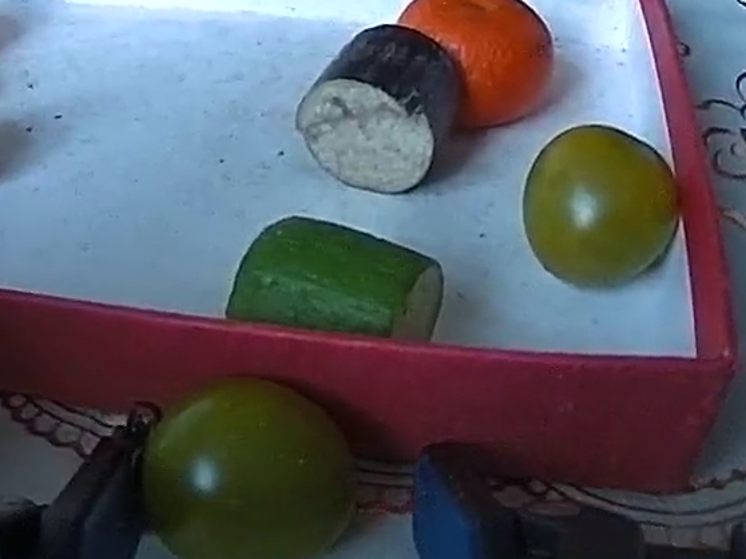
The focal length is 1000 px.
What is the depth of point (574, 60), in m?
0.293
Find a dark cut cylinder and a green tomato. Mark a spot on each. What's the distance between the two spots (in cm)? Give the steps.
Dark cut cylinder: pixel (379, 113), depth ≈ 22.5 cm
Green tomato: pixel (245, 470), depth ≈ 14.0 cm
Gap across the image ≈ 6.6 cm
Depth gap = 22.5 - 14.0 = 8.5 cm
Total distance = sqrt(gap across the image^2 + depth gap^2) = sqrt(6.6^2 + 8.5^2) = 10.8 cm
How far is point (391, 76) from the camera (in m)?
0.225
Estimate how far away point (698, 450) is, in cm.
15.7
